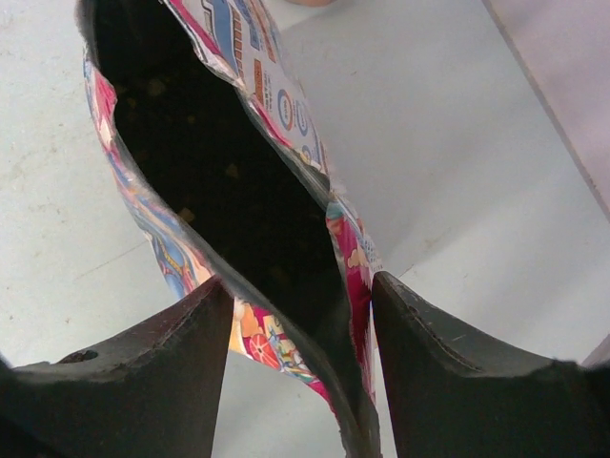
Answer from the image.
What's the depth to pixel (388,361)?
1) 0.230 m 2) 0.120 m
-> 2)
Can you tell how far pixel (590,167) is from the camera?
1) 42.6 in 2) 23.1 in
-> 2)
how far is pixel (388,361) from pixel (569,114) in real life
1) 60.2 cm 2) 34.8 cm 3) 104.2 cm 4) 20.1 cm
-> 1)
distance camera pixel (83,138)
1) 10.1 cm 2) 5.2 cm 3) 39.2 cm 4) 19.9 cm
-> 3)
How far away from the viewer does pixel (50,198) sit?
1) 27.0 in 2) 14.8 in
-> 2)
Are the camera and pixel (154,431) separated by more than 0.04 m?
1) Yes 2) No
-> 1)
